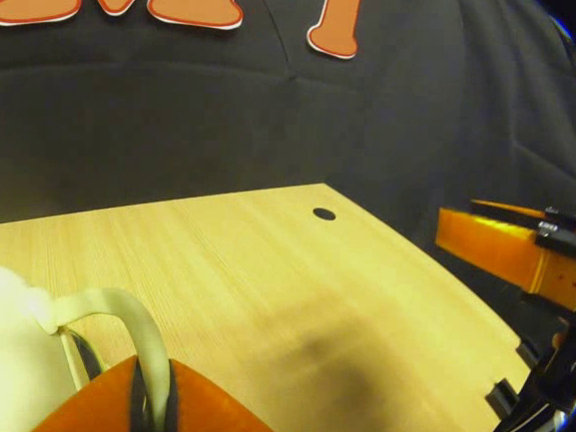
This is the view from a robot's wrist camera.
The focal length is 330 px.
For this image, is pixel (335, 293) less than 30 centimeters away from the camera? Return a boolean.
false
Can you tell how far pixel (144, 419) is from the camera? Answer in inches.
about 3.0 inches
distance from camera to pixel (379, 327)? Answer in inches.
about 17.8 inches
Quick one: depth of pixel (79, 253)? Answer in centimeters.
about 43.0 centimeters
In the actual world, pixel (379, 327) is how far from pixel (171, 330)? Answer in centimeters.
about 30.6 centimeters
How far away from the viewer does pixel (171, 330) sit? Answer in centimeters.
about 35.2 centimeters
